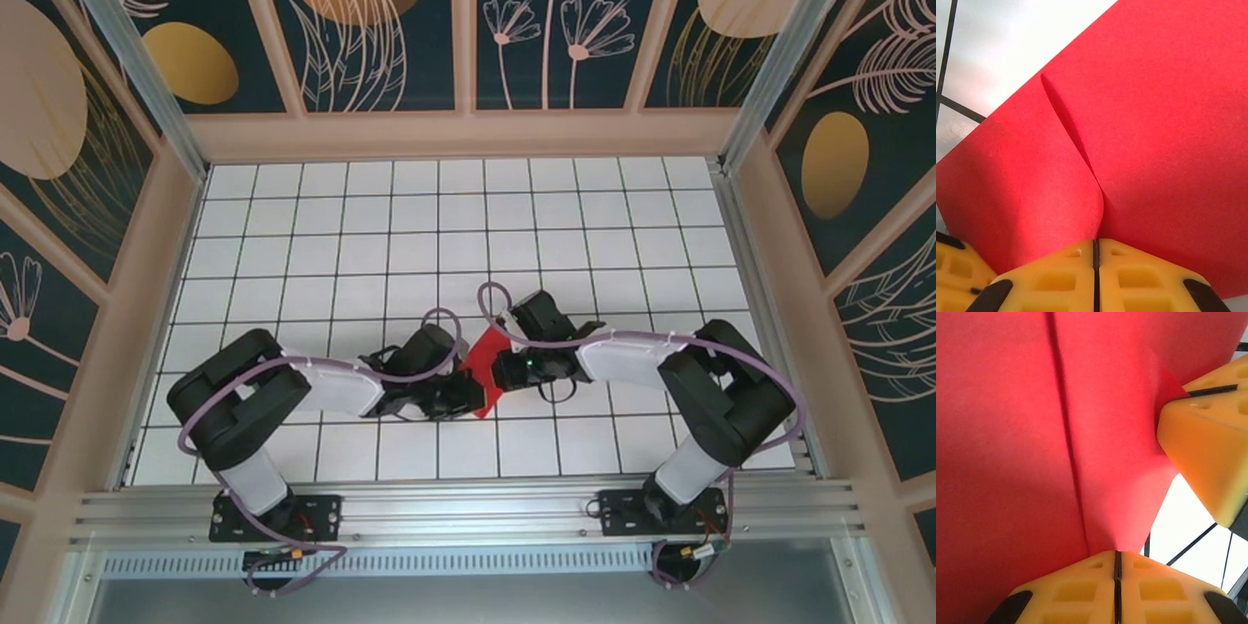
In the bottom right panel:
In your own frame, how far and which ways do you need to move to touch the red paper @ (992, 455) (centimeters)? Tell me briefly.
The red paper @ (992, 455) is 2.7 centimeters to the left, 5.1 centimeters up and 1.9 centimeters back.
